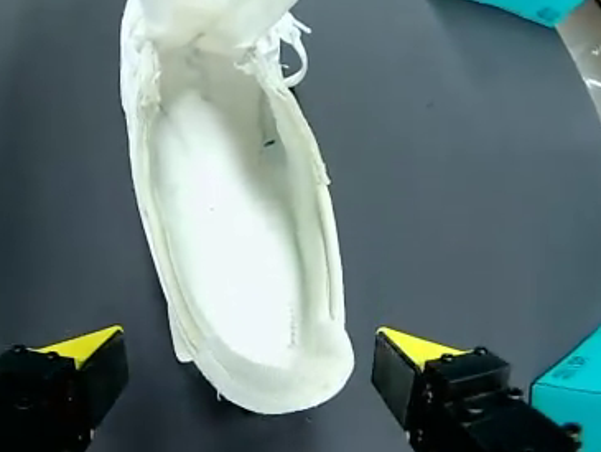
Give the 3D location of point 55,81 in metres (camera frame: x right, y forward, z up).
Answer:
(-0.186, 0.200, 0.111)

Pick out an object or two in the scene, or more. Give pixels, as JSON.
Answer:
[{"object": "white shoe", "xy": [229, 180]}]

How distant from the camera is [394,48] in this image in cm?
27.8

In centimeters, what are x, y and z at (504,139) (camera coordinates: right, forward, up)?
(20.4, 29.2, 8.0)

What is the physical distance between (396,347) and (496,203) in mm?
231

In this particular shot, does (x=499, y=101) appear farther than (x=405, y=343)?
Yes

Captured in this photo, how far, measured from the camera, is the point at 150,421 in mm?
180

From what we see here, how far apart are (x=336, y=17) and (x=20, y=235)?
311 mm

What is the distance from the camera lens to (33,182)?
7.30 inches

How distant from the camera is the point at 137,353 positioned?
18.6 cm

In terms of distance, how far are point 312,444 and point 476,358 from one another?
17.0cm

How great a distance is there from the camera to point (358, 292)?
0.746 ft

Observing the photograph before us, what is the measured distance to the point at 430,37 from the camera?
11.60 inches

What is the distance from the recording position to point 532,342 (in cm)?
26.1

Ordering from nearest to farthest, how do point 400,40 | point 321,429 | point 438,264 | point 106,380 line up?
point 106,380, point 321,429, point 438,264, point 400,40

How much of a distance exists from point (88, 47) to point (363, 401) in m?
0.339

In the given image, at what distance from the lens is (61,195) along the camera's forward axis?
19.0 cm

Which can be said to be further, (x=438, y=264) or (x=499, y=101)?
(x=499, y=101)
